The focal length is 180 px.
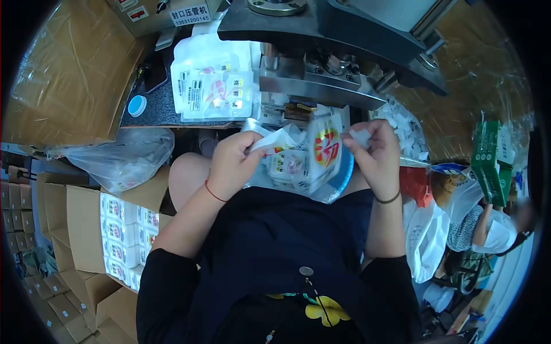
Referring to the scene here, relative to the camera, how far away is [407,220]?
2.255 ft

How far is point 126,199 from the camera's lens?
2.402ft

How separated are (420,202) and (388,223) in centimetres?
49.6

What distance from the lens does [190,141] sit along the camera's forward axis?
3.055 feet

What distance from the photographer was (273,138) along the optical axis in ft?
0.924

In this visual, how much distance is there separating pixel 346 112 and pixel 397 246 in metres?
0.334

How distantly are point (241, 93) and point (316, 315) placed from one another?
1.449 ft

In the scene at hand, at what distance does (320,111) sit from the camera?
0.324 m

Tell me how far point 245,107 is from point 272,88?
0.092 m

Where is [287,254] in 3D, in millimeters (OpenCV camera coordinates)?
(31, 150, 298)

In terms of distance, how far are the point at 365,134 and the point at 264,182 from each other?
1.362ft

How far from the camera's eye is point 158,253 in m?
0.286

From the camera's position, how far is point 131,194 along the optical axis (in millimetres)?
734

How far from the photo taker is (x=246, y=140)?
285 millimetres

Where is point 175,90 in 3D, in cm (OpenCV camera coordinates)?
(-22.5, -19.4, 34.6)

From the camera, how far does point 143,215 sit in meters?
0.730

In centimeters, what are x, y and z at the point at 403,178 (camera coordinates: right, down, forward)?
(60.5, 2.7, 64.2)
